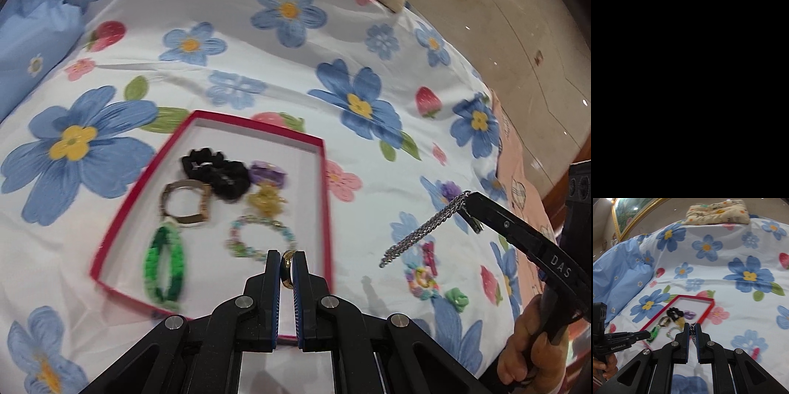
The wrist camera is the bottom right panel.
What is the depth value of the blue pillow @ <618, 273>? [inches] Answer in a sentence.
From the viewpoint of this photo, the blue pillow @ <618, 273> is 27.0 in away.

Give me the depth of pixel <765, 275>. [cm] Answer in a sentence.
Pixel <765, 275> lies at roughly 36.7 cm from the camera.

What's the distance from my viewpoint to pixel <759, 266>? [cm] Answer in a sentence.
The depth of pixel <759, 266> is 40.2 cm.

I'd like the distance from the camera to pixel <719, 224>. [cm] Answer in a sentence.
In this image, the depth of pixel <719, 224> is roughly 41.3 cm.

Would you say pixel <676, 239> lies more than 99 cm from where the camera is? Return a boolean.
false

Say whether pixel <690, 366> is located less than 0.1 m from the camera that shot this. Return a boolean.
false

